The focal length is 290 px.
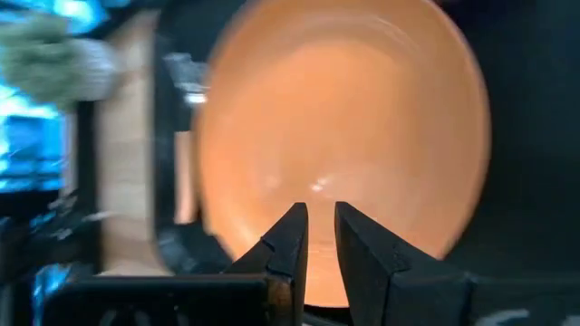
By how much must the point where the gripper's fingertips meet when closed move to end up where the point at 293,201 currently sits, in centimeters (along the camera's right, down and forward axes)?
(-1.3, 1.6, 16.0)

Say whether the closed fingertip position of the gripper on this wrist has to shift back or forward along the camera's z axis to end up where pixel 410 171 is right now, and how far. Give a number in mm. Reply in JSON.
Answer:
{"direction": "forward", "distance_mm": 91}

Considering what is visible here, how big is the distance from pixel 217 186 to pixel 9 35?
1.214 ft

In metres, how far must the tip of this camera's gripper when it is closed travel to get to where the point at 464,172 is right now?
0.099

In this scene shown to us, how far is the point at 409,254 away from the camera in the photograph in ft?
0.218

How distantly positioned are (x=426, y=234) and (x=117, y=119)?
505 mm

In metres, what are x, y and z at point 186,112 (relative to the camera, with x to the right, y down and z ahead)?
(-0.137, -0.064, 0.368)

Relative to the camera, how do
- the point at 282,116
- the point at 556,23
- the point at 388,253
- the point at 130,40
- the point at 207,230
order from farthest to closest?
1. the point at 130,40
2. the point at 207,230
3. the point at 282,116
4. the point at 556,23
5. the point at 388,253

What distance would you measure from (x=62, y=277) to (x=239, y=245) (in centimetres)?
42.0

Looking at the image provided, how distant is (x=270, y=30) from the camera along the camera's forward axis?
0.262 meters

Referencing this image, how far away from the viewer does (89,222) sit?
0.527 m

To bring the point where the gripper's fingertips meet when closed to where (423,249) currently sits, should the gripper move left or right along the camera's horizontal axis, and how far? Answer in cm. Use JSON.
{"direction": "right", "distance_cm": 6.6}

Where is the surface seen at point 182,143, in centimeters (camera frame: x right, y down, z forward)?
(-14.0, -2.5, 36.3)

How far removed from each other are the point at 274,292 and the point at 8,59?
0.537 meters

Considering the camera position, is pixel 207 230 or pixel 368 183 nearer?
pixel 368 183

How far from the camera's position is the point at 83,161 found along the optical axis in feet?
1.778

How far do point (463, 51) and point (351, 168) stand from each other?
11.1 centimetres

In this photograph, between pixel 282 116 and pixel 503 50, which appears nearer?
pixel 503 50

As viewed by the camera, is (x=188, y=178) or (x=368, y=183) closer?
(x=368, y=183)

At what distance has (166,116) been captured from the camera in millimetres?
393

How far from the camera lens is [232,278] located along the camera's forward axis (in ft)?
0.116

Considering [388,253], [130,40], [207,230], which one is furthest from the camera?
[130,40]

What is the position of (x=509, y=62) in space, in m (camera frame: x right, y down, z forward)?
(0.130, -0.061, 0.176)

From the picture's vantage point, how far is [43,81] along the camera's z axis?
1.325 feet

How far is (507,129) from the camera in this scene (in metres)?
0.177

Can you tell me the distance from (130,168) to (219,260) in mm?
243

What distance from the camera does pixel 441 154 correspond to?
177 millimetres
